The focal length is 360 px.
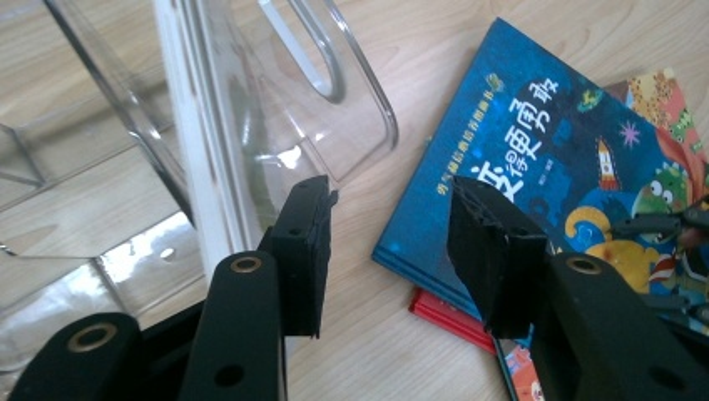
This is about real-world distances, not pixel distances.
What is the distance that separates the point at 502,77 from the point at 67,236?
0.326 m

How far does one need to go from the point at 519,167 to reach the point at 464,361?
15.4cm

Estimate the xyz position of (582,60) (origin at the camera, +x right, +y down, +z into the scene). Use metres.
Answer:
(0.212, -0.130, 0.335)

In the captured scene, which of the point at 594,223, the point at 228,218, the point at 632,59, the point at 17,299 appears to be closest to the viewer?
the point at 228,218

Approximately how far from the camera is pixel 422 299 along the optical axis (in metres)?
0.265

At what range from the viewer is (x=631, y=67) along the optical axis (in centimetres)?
34.7

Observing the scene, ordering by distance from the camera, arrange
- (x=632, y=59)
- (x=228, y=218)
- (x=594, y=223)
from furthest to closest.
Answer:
(x=632, y=59) > (x=594, y=223) > (x=228, y=218)

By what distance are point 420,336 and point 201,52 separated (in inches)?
9.25

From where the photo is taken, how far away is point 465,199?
0.313 ft

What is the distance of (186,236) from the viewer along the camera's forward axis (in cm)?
24.6

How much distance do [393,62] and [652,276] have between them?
0.270m

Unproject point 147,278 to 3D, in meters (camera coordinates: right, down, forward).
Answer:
(-0.136, 0.051, 0.238)

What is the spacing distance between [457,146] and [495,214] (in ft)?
0.629

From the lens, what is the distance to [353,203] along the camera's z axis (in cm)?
27.4

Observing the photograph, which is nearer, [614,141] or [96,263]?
[96,263]

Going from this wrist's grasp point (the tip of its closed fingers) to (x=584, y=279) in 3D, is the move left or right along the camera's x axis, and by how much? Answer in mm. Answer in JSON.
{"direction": "right", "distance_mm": 32}

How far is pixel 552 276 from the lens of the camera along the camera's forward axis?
2.75 inches

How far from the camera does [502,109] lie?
277 mm

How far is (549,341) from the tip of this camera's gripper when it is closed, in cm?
5.6

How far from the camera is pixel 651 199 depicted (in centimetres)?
29.8

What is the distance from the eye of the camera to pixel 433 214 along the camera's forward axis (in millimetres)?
255

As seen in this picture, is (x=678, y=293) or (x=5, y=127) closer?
(x=5, y=127)

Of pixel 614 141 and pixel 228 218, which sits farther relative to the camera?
pixel 614 141

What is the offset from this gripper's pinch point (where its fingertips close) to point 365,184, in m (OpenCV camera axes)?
(-0.002, -0.014, 0.166)

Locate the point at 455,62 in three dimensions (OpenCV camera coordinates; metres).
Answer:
(0.086, -0.117, 0.307)

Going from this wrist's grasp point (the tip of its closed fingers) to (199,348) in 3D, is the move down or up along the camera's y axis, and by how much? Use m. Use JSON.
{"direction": "down", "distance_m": 0.019}

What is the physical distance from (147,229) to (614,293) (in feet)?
0.841
